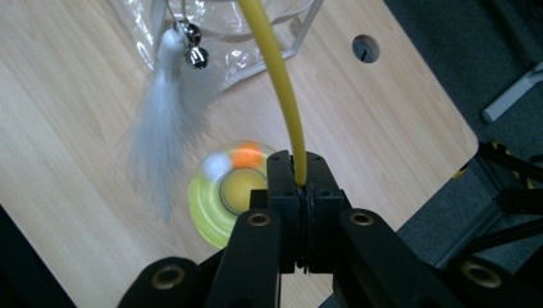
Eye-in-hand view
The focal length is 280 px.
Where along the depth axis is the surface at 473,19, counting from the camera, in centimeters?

About 143.7 cm.

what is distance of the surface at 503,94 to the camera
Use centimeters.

I'd estimate 138.0 cm.

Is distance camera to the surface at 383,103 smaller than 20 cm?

No

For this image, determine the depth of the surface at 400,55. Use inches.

The surface at 400,55 sits about 18.2 in away.

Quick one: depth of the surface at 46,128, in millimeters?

324 mm or so.

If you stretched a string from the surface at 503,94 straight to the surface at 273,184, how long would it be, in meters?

They're about 1.764 m apart.

